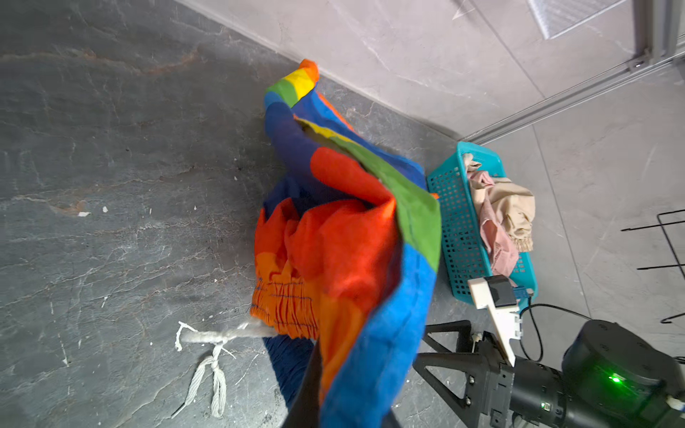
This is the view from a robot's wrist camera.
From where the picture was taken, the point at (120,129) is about 244 mm away.
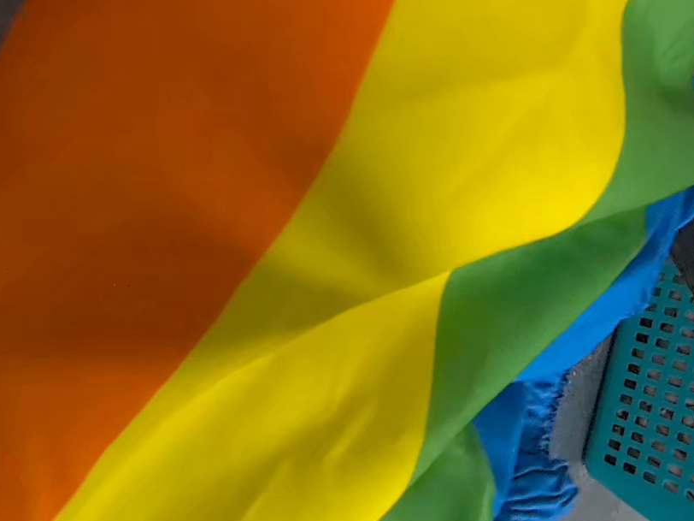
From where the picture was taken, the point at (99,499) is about 89 mm away.
